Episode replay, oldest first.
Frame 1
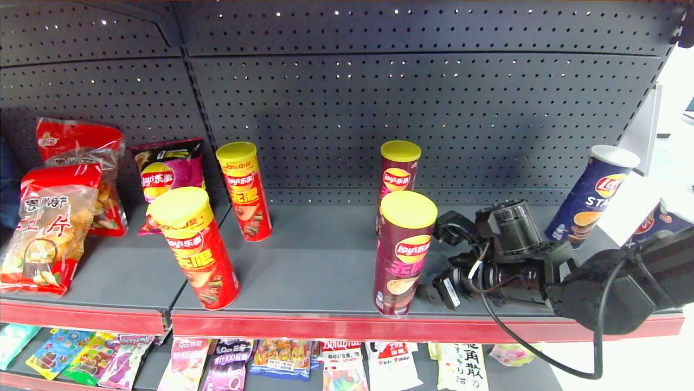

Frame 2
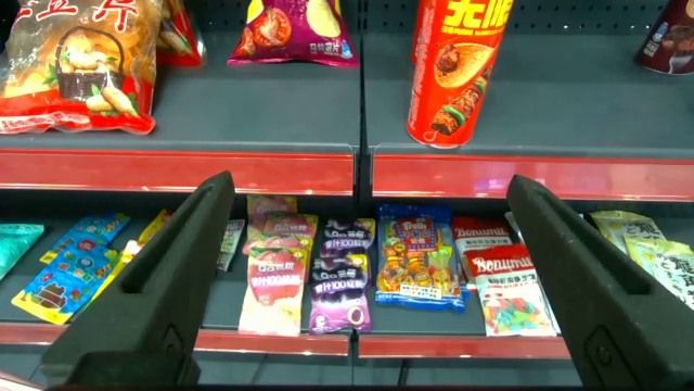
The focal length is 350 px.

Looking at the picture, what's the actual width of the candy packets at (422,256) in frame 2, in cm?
15.1 centimetres
